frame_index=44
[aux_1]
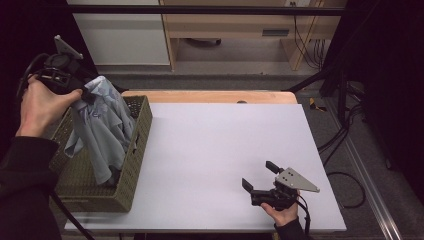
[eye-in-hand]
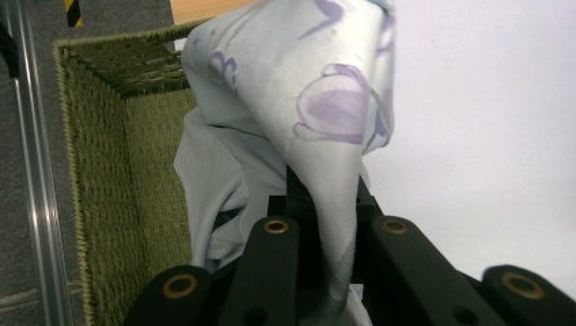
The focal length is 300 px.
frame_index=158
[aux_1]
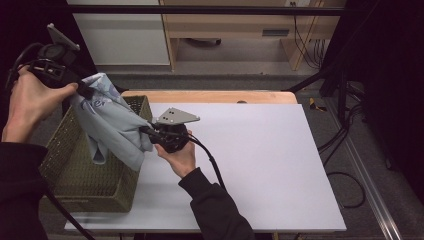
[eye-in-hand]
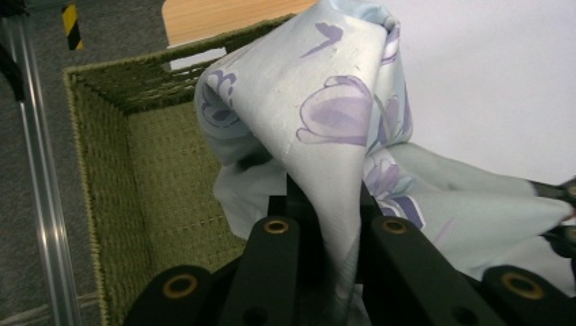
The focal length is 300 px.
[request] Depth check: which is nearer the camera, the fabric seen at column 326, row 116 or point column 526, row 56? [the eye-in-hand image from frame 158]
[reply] The fabric seen at column 326, row 116, it seems.
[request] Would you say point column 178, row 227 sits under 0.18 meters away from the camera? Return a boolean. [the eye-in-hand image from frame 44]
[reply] False
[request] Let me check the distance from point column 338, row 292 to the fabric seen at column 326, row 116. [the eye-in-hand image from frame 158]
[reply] Roughly 0.049 meters in a straight line.
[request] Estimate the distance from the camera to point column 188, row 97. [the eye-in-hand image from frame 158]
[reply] Roughly 0.423 meters.
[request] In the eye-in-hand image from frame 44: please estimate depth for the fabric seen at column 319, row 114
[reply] I'd say 0.084 meters.
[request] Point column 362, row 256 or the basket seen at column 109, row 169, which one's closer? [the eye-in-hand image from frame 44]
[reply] Pretty sure it's point column 362, row 256.
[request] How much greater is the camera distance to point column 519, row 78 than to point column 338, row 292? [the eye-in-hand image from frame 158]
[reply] My estimate is 0.361 meters.
